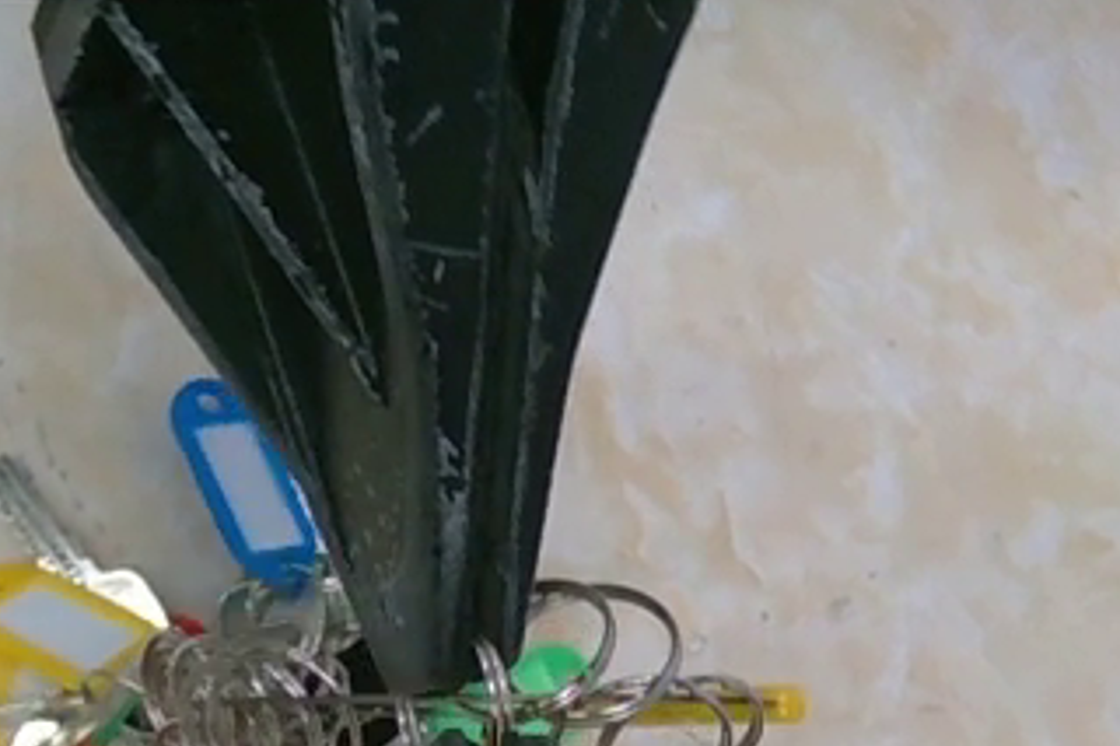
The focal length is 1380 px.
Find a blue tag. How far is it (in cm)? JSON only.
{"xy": [246, 485], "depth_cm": 29.1}
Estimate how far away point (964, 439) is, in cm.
39.6
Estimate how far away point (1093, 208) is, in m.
0.443
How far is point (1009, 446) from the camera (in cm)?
40.3
